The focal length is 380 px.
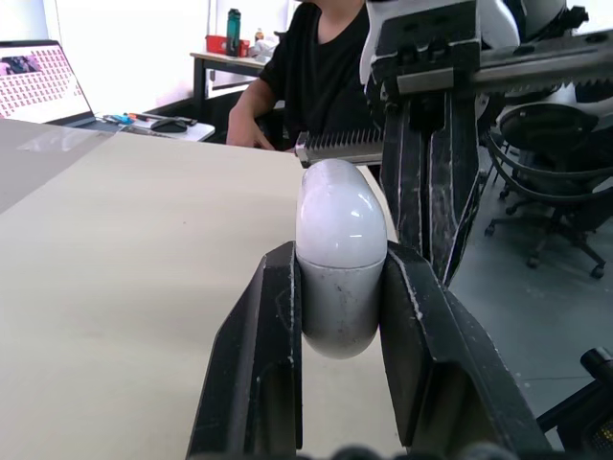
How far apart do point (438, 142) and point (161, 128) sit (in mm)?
1021

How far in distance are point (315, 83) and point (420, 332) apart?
0.923 m

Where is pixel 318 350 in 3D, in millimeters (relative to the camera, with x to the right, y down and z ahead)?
(2, 28, 88)

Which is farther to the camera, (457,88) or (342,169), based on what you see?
(457,88)

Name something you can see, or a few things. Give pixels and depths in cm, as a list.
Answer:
- person (306, 67): 91.5 cm

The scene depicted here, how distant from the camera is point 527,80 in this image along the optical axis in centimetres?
12.5

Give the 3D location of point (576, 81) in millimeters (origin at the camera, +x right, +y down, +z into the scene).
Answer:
(88, -49, 123)

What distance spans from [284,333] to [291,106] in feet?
3.116

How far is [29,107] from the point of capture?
83.7 centimetres

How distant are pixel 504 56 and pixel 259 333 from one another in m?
0.125

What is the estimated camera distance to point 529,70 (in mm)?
124

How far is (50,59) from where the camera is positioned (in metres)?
0.913

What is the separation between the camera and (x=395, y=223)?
0.109 metres

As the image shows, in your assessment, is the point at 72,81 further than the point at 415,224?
Yes

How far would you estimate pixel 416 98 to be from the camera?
12.7cm

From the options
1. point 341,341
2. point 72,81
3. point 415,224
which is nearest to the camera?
point 341,341

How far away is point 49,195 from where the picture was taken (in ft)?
1.167

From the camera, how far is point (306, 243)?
0.259ft
